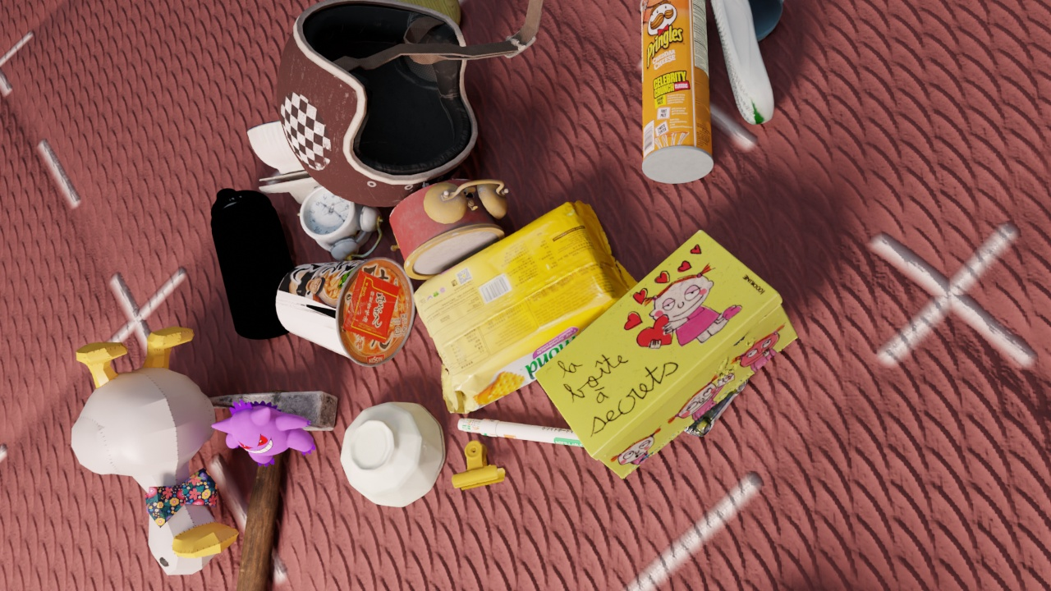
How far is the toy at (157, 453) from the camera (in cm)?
83.5
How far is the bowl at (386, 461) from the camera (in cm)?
81.7
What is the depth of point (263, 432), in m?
0.790
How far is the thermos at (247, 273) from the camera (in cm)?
95.5
